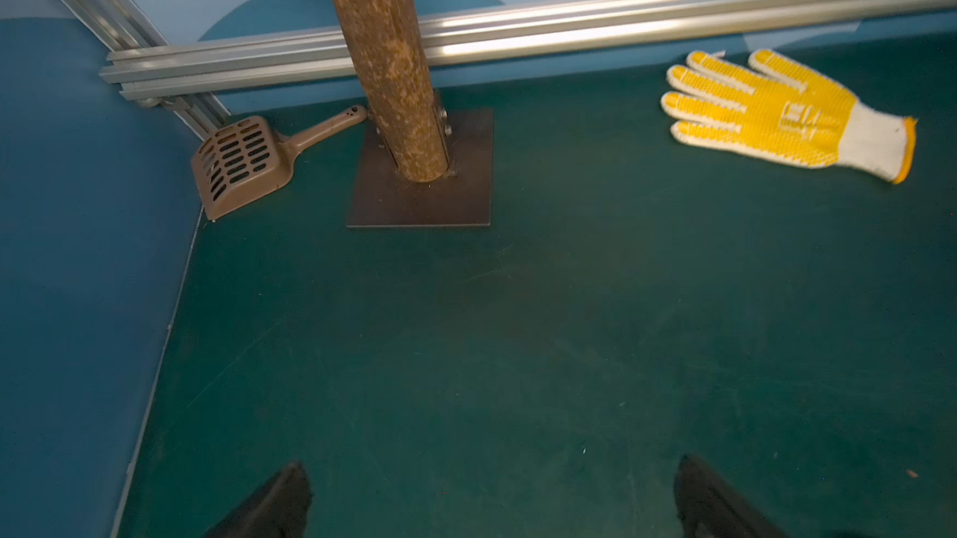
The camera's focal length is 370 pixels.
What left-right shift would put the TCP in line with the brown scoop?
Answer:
270 mm left
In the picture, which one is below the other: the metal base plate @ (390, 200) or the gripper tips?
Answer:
the gripper tips
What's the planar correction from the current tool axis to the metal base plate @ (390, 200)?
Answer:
105 mm left, 43 mm down
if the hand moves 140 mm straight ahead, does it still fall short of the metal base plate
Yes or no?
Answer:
yes
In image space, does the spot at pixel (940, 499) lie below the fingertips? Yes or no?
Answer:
yes
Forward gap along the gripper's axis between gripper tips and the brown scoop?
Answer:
329 mm
